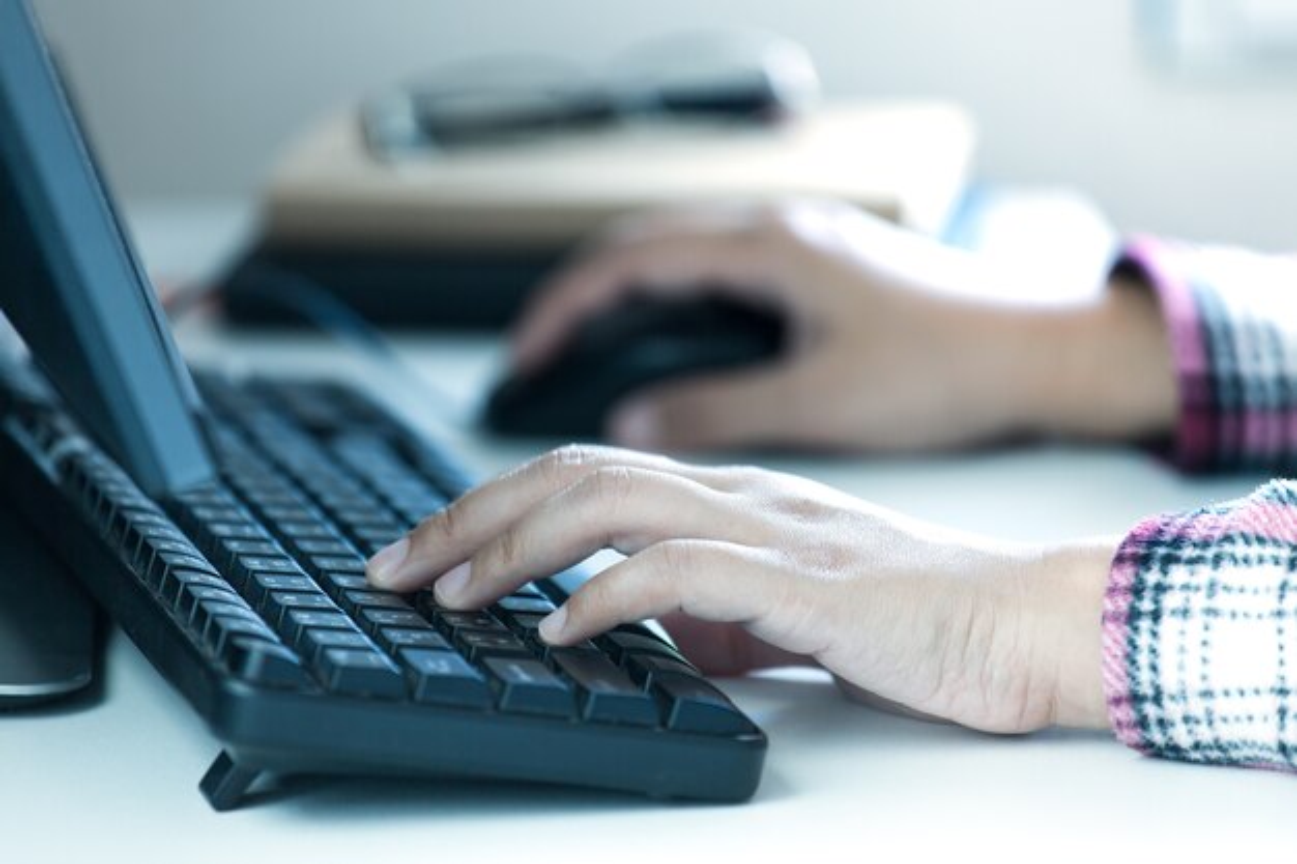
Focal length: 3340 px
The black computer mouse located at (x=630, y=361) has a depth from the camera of 78.4 centimeters.
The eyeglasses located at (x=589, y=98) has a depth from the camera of 95.8 centimeters.
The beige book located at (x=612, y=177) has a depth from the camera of 89.4 centimeters.
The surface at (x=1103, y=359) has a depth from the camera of 77.7 centimeters.
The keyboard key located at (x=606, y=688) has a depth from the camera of 57.0 centimeters.
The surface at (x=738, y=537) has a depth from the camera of 60.6 centimeters.
